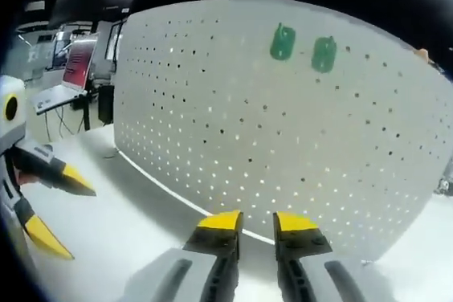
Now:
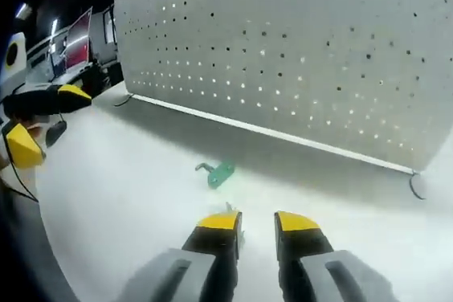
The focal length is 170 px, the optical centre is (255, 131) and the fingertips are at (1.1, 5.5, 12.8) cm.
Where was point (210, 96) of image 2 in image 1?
[195, 181]
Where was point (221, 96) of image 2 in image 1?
[205, 184]
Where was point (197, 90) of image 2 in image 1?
[183, 171]
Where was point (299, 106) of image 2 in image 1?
[280, 196]
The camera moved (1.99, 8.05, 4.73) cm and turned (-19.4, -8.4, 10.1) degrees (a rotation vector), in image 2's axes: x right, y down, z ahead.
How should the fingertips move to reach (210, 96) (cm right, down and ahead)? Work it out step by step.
Match in image 1: (195, 181)
Lens distortion: too large to triangulate
Depth ≈ 27.2 cm
Right of the camera ≈ -7.4 cm
Down from the camera ≈ -5.8 cm
Offset = (right, down, depth) - fingertips = (-7.4, -5.8, 27.2) - (1.1, 5.5, 12.8) = (-8.5, -11.3, 14.4) cm
Between the fingers? no
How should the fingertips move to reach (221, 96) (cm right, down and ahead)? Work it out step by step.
Match in image 1: (205, 184)
Lens distortion: too large to triangulate
Depth ≈ 26.4 cm
Right of the camera ≈ -5.4 cm
Down from the camera ≈ -5.6 cm
Offset = (right, down, depth) - fingertips = (-5.4, -5.6, 26.4) - (1.1, 5.5, 12.8) = (-6.5, -11.1, 13.6) cm
Between the fingers? no
